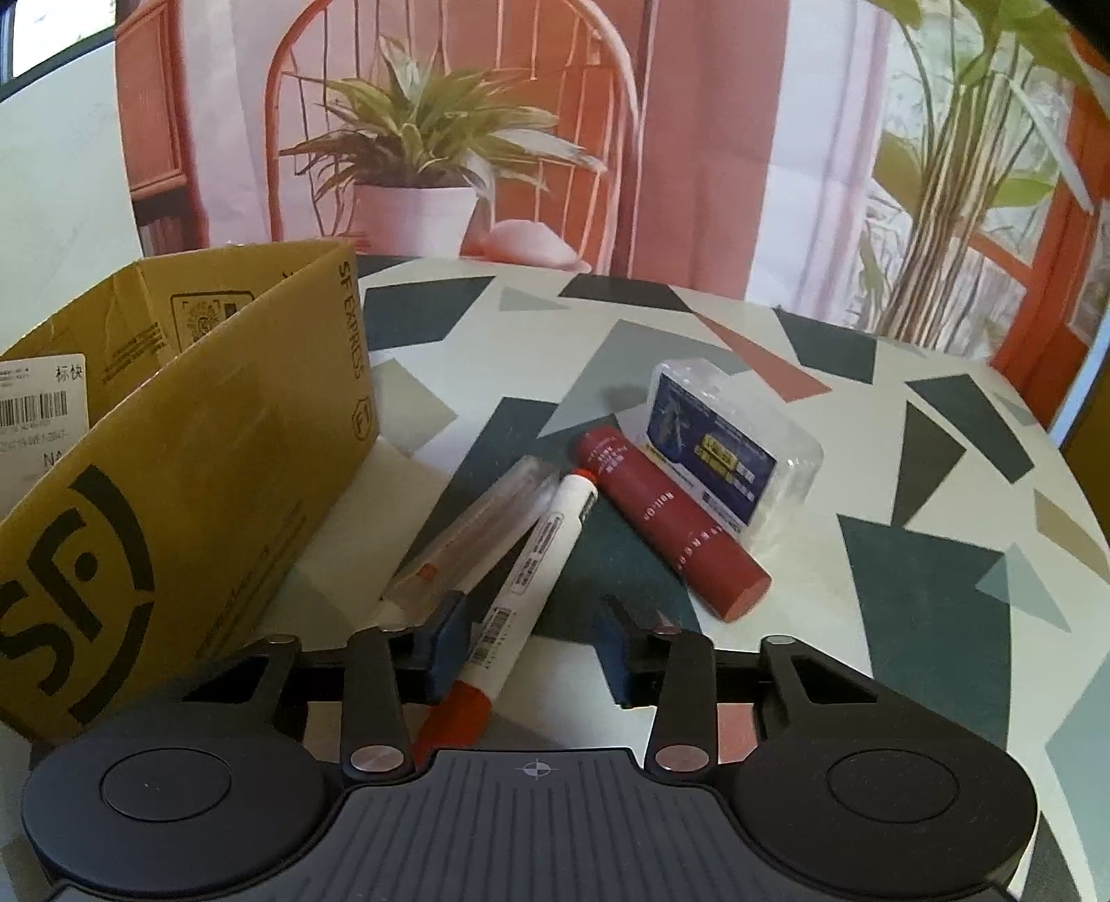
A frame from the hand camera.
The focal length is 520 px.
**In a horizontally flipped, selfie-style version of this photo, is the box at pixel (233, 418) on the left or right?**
right

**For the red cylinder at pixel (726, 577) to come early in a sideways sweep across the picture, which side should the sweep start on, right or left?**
right

